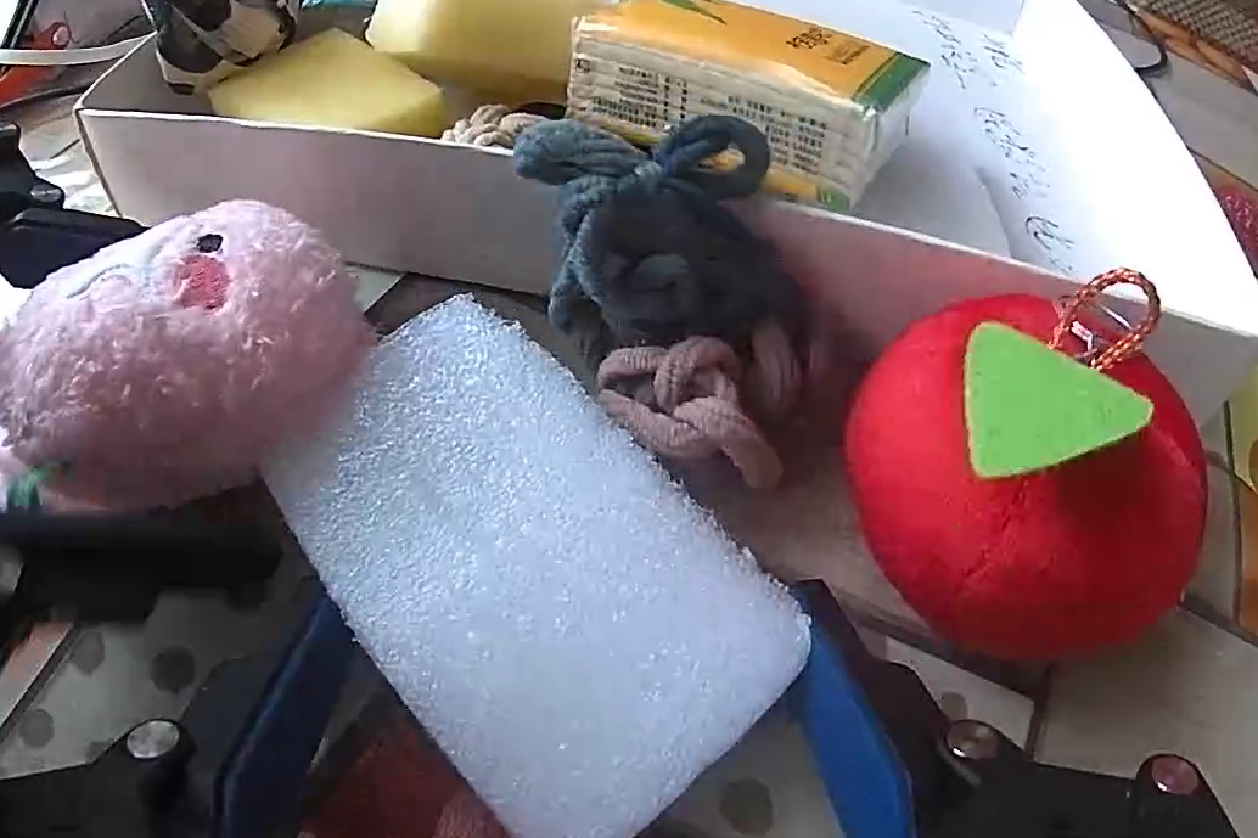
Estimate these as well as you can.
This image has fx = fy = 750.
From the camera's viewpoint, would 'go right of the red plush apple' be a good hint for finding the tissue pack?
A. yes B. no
B.
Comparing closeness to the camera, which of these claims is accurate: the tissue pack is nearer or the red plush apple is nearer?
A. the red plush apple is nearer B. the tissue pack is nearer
A.
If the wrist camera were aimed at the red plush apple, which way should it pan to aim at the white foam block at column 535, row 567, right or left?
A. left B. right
A.
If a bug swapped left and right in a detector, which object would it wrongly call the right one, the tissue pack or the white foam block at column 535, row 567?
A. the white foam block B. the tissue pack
A.
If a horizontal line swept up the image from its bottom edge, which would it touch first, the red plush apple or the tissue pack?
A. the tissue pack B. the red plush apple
B.
